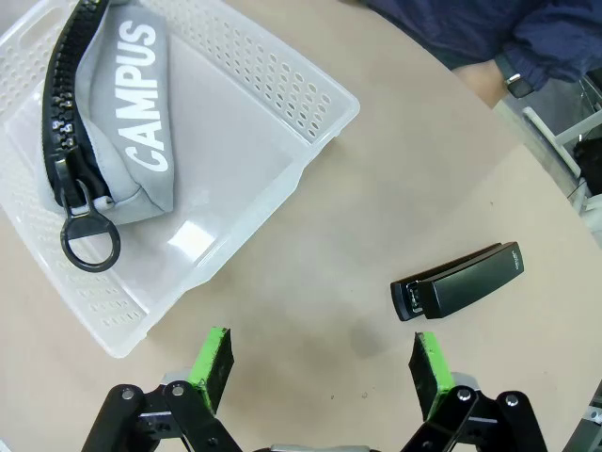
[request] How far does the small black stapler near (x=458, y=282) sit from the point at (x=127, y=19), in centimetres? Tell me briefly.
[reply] Estimated: 33.5 centimeters.
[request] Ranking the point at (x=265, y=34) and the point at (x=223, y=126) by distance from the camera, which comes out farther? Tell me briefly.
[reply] The point at (x=223, y=126), I'd say.
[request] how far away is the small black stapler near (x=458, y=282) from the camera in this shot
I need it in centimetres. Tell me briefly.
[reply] The depth is 22.2 centimeters.
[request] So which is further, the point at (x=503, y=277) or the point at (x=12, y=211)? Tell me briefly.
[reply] The more distant is the point at (x=503, y=277).
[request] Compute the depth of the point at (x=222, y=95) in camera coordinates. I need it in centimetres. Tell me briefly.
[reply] 27.1 centimeters or so.
